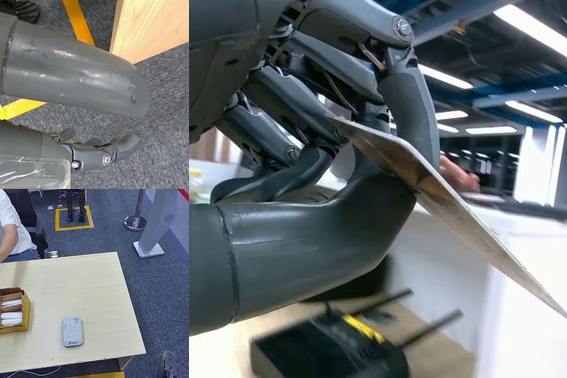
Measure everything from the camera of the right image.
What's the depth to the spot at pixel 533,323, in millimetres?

about 318 mm

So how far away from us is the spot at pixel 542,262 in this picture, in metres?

about 0.314 m

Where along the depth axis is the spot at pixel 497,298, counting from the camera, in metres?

about 0.293 m

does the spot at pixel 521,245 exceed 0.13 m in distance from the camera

yes

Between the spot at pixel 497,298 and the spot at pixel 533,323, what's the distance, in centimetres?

about 6.1 cm

